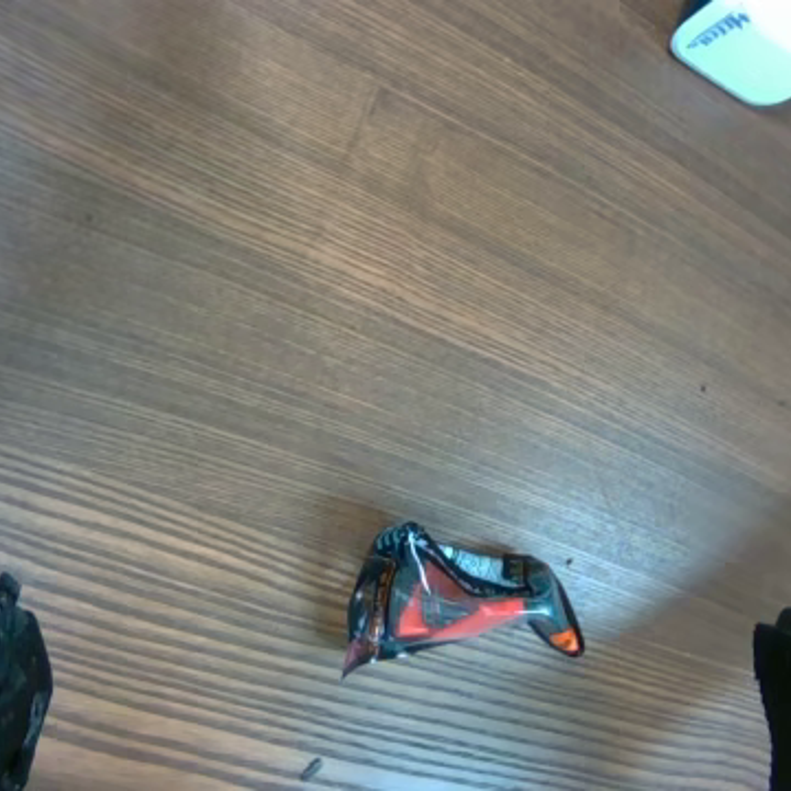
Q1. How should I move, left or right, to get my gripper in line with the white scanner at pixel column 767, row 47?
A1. Right, no doubt.

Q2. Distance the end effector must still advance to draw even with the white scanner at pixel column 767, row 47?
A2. That'd be 36.4 centimeters.

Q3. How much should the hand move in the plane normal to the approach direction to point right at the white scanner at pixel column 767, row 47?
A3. The gripper should go 19.6 centimeters right and 7.4 centimeters up.

